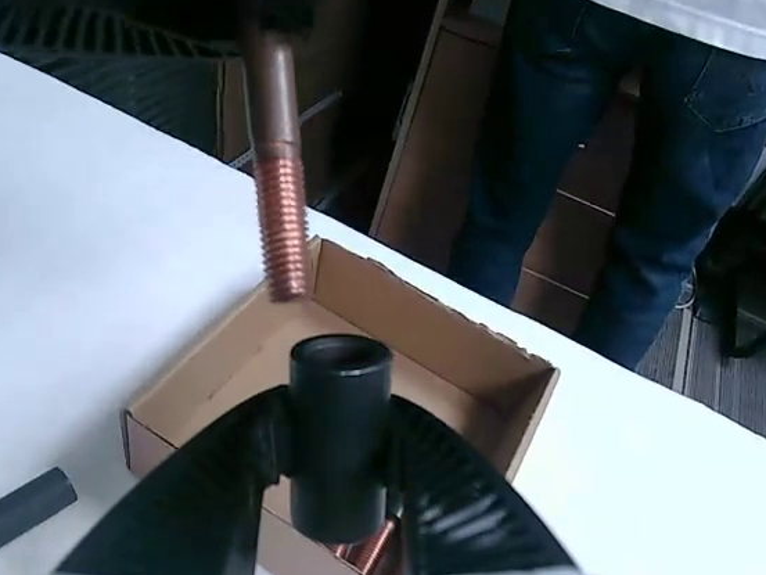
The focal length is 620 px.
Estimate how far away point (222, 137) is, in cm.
129.7
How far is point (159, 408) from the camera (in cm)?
28.5
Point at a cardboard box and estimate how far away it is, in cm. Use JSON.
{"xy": [464, 347], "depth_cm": 35.2}
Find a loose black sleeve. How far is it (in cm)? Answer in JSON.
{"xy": [25, 507], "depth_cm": 26.1}
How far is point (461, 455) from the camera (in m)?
0.114
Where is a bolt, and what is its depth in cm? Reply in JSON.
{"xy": [280, 191], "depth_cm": 11.7}
